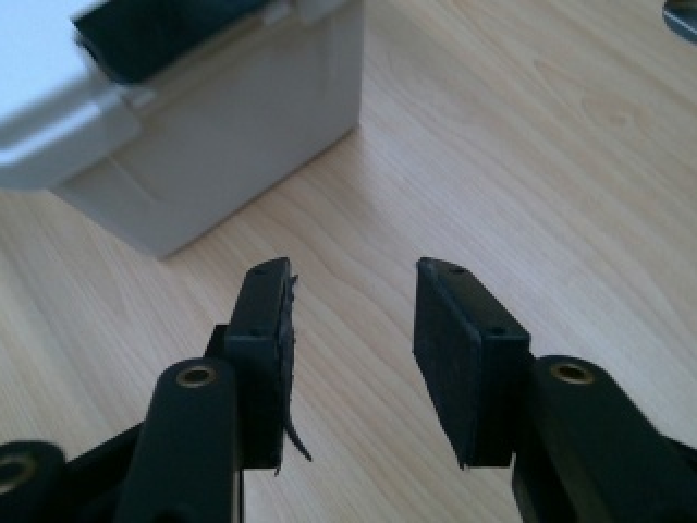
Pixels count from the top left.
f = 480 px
point (251, 375) depth from viewpoint: 7.4 cm.
lens-to-point (658, 349) distance: 24.8 cm.
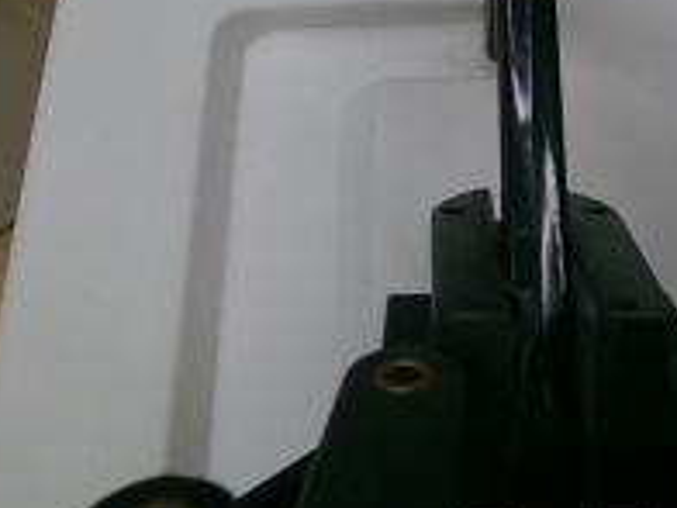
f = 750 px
point (416, 412) depth from viewpoint: 6.6 cm.
lens-to-point (585, 412) distance: 7.7 cm.
